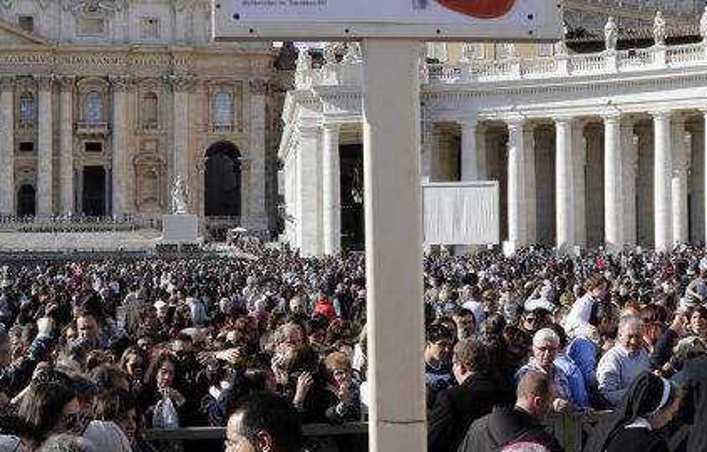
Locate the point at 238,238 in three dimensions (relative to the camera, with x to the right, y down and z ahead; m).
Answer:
(-6.51, 0.72, 64.75)

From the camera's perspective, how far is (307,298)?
21576 mm

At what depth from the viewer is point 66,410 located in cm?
592

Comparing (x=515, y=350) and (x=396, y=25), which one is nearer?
(x=396, y=25)

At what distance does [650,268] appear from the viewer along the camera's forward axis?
1160 inches

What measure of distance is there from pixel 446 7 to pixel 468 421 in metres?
4.38

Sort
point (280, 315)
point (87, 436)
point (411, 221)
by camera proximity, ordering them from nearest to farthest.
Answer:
point (411, 221)
point (87, 436)
point (280, 315)

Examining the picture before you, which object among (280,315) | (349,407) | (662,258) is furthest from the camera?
(662,258)

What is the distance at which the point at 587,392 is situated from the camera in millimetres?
10515

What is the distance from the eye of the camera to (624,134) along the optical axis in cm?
4693

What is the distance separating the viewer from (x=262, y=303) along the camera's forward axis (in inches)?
812

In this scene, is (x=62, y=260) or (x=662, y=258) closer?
(x=662, y=258)

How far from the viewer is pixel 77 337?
500 inches

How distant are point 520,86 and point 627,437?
1645 inches

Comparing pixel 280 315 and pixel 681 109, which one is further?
pixel 681 109

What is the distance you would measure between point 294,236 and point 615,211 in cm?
1667

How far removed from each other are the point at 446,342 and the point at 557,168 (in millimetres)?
39253

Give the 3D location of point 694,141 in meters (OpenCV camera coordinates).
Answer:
(16.12, -3.99, 54.05)

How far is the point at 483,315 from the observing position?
1614 centimetres

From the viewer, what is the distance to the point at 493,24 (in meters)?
3.38

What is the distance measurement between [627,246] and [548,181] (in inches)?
421

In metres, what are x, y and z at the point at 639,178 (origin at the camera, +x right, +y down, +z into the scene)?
(13.12, -2.18, 52.45)

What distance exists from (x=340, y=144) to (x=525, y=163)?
1030cm
